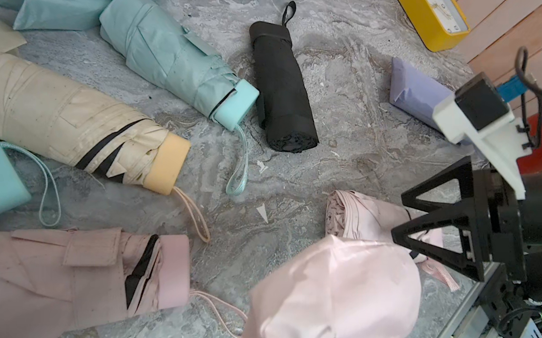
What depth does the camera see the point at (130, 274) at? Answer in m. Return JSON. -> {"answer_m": 0.23}
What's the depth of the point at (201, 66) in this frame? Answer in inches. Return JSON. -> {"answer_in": 12}
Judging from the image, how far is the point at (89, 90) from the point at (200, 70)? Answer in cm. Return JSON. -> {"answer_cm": 9}
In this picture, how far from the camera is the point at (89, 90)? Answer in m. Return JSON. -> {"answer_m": 0.26}
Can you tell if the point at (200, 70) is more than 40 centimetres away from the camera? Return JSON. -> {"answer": false}
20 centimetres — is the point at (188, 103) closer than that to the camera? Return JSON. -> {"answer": false}
